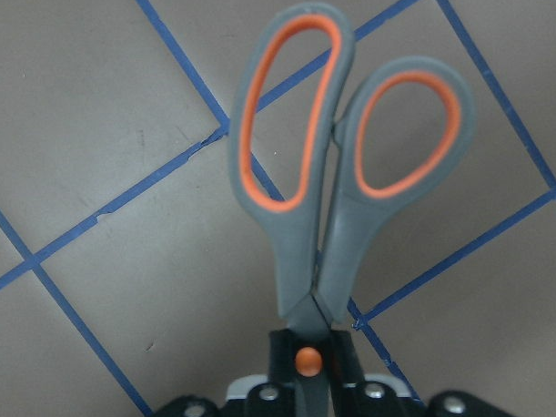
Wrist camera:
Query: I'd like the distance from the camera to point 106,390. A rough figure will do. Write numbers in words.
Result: forty-four centimetres
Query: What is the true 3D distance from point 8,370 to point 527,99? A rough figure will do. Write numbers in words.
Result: fifty-nine centimetres
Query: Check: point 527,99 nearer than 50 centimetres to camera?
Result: yep
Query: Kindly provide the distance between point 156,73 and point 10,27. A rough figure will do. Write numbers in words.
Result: fourteen centimetres
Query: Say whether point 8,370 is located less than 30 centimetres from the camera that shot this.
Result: nope
